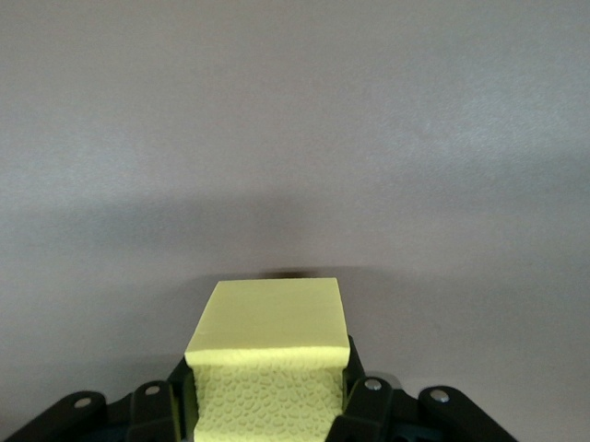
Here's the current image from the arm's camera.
Operator: is the camera less than 40 centimeters away from the spot at pixel column 218, row 97
Answer yes or no.
Robot: yes
Operator: What's the additional depth of the spot at pixel column 63, row 354 compared with the spot at pixel column 293, row 307? (Unit: cm)
Robot: 7.3 centimeters
Operator: In this photo, does the spot at pixel column 516, row 110 lie less than 10 centimeters from the point the shot was taken from? Answer yes or no.
Robot: no
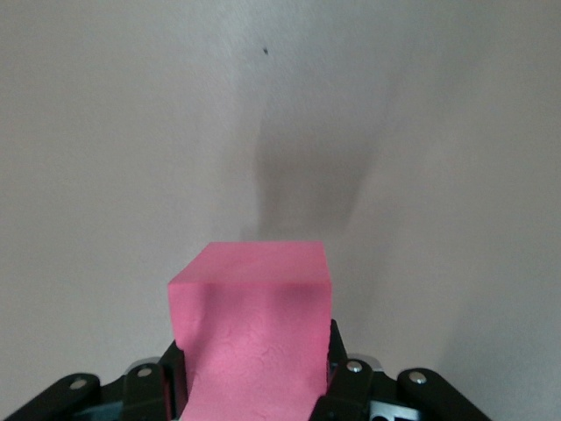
Operator: is the camera less than 30 centimeters away from the spot at pixel column 507, row 212
Answer yes or no.
Robot: yes
Operator: In this photo, does the spot at pixel column 359, row 155 lie less than 15 centimeters from the point the shot was taken from? Answer yes or no.
Robot: no
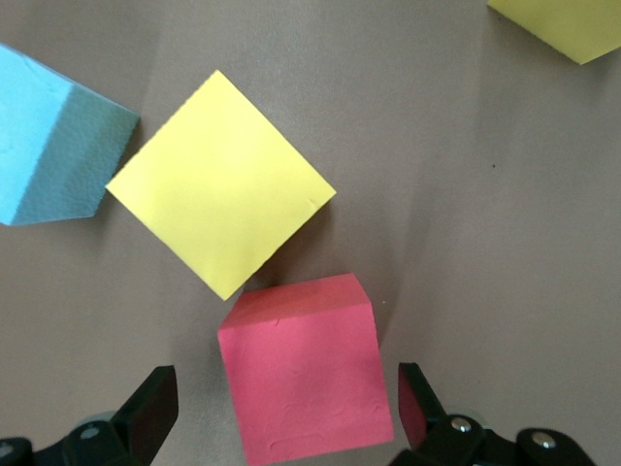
Operator: is the camera less than 30 centimeters away from the spot at pixel column 351, row 252
Answer yes or no.
Robot: yes
Operator: In this photo, does the spot at pixel column 288, row 74 lie less than 10 centimeters from the point the shot was taken from? Answer yes or no.
Robot: no
